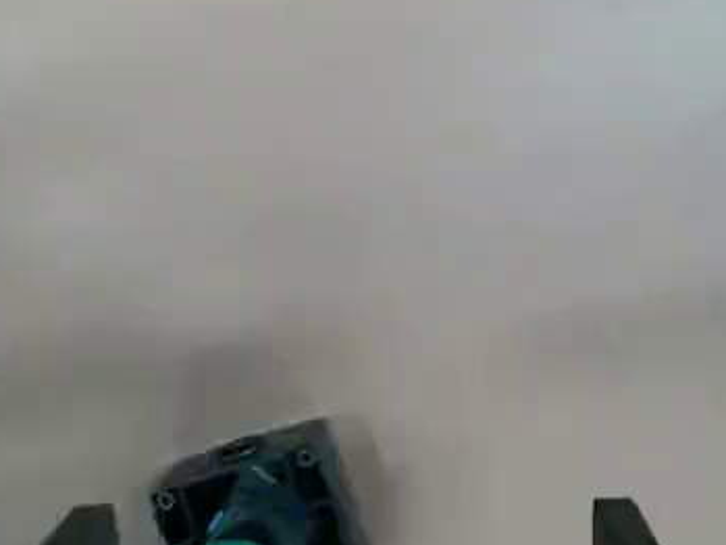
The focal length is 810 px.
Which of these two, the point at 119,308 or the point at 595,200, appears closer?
the point at 595,200

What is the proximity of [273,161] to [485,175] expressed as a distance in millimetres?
90

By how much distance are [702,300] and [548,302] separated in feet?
0.21

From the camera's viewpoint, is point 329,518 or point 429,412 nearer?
point 329,518

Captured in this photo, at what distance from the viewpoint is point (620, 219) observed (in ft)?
1.09

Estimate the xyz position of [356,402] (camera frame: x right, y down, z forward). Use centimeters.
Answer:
(-0.2, 5.5, 35.0)

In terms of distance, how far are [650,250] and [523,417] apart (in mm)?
89

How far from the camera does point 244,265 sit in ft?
1.14

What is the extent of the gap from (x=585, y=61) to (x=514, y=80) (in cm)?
3.1

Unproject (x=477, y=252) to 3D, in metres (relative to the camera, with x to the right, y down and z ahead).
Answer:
(0.049, -0.009, 0.339)

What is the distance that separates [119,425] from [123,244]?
3.10 inches

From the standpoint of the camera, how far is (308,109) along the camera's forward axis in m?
0.34

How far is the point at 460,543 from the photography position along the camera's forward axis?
352mm

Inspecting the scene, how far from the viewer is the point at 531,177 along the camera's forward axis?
33.4 centimetres

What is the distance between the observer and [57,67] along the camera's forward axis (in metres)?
0.35

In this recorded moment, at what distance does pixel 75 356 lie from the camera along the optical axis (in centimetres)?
35.8

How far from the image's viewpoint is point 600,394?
34.0 centimetres

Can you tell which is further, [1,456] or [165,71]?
[1,456]

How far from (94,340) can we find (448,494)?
6.54 inches

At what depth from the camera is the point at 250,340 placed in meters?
0.35

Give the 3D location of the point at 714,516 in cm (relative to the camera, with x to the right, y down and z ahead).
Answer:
(15.0, 10.4, 34.1)
